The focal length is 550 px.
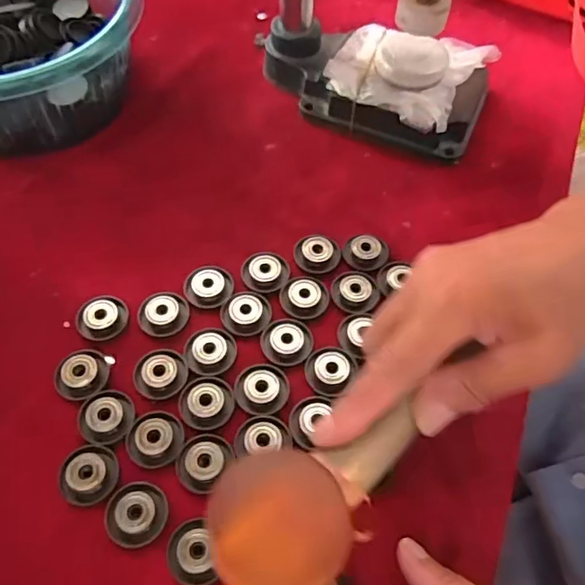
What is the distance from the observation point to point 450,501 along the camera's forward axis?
0.305 m

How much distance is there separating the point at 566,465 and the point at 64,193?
0.415 meters

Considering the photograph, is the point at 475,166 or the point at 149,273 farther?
the point at 475,166

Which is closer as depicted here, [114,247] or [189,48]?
[114,247]

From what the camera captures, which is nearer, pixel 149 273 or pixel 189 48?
pixel 149 273

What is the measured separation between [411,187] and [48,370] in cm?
29.8

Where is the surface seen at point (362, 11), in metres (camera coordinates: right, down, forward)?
(0.073, -0.295, 0.575)

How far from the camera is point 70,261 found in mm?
390

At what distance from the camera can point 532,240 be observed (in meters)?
0.252

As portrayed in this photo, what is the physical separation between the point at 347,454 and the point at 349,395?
2.7cm

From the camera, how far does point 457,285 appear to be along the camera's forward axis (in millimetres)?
236

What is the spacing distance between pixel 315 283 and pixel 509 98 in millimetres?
279

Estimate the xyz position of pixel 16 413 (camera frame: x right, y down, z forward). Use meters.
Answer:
(-0.168, 0.073, 0.332)

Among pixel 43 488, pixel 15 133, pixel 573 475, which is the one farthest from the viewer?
pixel 15 133

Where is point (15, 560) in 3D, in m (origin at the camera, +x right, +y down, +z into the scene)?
(-0.146, 0.141, 0.289)

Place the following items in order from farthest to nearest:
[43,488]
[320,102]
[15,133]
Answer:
[320,102] → [15,133] → [43,488]

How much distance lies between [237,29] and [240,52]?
0.039 metres

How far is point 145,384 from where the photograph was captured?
341 millimetres

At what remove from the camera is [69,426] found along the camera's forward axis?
0.328 m

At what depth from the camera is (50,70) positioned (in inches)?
14.75

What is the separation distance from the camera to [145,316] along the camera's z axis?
0.366 metres

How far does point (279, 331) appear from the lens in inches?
14.19

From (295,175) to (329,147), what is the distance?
47 millimetres
